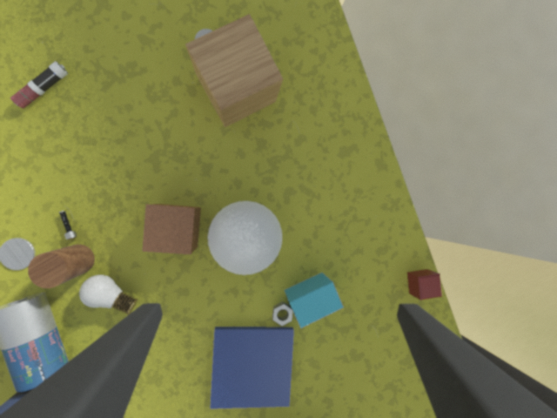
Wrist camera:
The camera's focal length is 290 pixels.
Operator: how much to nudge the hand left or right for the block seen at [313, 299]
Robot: right 2.7 centimeters
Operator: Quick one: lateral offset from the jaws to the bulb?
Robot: left 13.3 centimeters
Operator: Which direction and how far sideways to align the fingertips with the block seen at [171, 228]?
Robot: left 8.0 centimeters
